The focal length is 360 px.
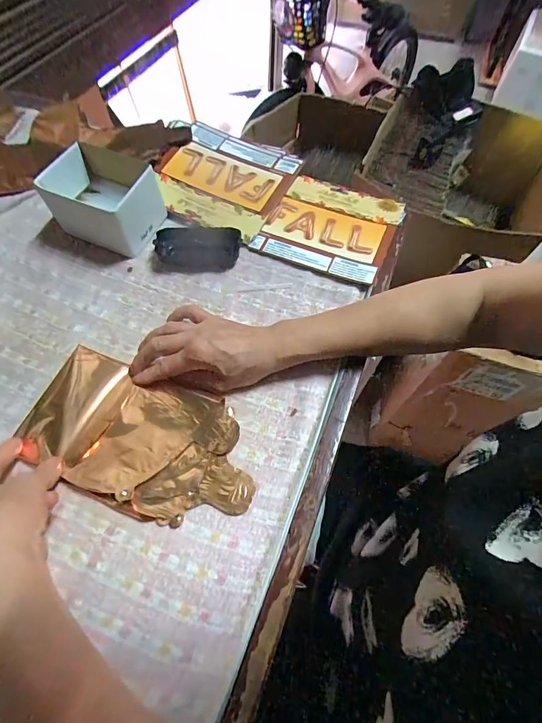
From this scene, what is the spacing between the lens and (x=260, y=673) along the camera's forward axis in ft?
0.898

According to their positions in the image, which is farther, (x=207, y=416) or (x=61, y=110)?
(x=61, y=110)

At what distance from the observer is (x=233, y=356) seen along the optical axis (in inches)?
14.44

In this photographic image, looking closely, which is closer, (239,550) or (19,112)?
(239,550)

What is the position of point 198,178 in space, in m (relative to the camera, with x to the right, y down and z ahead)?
(-0.104, -0.265, 0.526)

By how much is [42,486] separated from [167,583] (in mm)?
136

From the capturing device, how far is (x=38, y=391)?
403 millimetres

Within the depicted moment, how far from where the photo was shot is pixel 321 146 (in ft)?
4.254

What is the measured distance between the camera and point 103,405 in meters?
0.393

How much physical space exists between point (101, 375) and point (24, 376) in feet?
0.287

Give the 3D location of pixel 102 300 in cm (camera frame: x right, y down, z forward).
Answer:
(-21.2, -7.7, 45.5)

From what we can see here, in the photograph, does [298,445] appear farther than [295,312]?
No

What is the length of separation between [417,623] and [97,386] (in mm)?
360

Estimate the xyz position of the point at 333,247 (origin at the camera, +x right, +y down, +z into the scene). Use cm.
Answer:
(8.4, -15.3, 48.7)

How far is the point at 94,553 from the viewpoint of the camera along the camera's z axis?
32.8 centimetres

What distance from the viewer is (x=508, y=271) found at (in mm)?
348

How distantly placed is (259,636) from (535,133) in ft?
4.385

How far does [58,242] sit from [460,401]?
75.7 centimetres

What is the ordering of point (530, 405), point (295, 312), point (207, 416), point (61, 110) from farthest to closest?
point (530, 405) > point (61, 110) > point (295, 312) > point (207, 416)

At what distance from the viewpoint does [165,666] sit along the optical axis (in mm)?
289

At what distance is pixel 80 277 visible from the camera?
470 mm

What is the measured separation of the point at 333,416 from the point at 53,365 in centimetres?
32.1

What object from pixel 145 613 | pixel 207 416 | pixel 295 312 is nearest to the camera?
pixel 145 613
